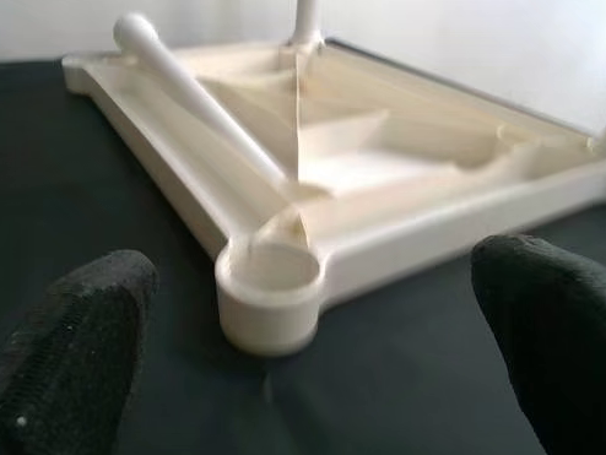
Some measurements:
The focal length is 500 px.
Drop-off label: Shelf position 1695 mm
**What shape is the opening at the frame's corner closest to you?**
It is round, like the mouth of a short cylinder.

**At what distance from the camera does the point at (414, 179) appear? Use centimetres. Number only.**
34.2

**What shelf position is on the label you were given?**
1695 mm

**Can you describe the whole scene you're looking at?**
An off-white, plastic-looking frame with raised edges and corner sockets rests on a dark surface. One rod lies across it and another stands upright at a far corner, with a pale wall behind. Two dark gripper fingers show at the lower left and right.

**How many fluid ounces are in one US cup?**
8 US fluid ounces

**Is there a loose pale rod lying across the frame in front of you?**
Yes, there is.

